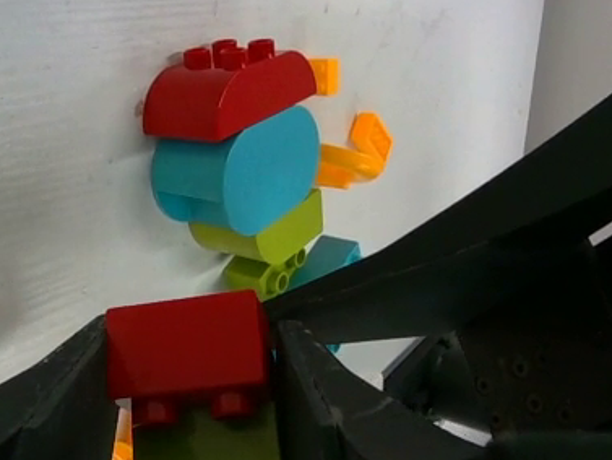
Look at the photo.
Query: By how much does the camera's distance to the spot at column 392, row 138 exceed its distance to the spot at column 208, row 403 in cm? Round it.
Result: 24 cm
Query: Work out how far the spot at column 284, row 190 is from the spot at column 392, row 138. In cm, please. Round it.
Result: 14 cm
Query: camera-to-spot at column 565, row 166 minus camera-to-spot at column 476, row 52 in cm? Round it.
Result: -36 cm
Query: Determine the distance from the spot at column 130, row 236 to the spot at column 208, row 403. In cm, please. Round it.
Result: 10 cm
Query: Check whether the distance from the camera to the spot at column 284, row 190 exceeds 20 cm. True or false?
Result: True
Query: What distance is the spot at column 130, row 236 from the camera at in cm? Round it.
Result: 21 cm
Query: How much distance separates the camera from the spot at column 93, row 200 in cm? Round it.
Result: 20 cm
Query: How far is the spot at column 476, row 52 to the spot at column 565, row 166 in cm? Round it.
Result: 39 cm
